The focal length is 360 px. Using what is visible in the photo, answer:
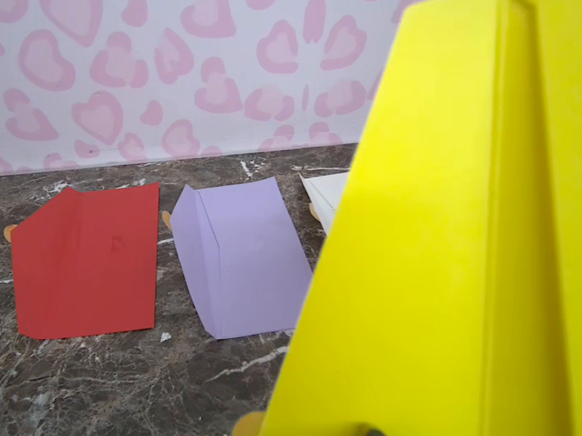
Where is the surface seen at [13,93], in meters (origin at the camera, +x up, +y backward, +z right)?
(0.164, -0.444, -0.384)

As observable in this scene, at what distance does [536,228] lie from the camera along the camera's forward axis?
0.084m

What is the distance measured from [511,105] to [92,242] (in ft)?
1.330

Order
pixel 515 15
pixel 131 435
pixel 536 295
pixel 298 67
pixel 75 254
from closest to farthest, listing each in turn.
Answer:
pixel 536 295 < pixel 515 15 < pixel 131 435 < pixel 75 254 < pixel 298 67

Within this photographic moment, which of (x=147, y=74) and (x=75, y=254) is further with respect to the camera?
(x=147, y=74)

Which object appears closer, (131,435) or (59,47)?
(131,435)

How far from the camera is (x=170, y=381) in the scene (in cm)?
28.2

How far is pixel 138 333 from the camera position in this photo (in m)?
0.310

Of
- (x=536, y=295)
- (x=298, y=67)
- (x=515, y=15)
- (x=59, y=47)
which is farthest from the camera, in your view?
(x=298, y=67)

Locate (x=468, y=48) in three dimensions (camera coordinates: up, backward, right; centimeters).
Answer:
(3.7, -9.8, 4.0)

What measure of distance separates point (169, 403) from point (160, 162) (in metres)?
0.344

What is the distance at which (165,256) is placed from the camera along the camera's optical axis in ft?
1.256

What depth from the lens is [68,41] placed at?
0.432 metres

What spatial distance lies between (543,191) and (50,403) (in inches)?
13.10

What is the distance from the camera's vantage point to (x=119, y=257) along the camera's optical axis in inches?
14.59

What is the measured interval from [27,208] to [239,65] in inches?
13.40

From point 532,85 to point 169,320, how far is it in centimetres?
30.8

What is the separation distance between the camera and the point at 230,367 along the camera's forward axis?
299 mm

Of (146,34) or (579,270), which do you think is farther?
(146,34)

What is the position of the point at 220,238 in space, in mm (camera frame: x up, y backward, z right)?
(-23, -410, -85)

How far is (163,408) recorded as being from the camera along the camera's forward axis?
266 mm

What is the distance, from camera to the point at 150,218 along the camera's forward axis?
1.384 ft

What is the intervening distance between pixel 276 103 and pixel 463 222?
501 mm
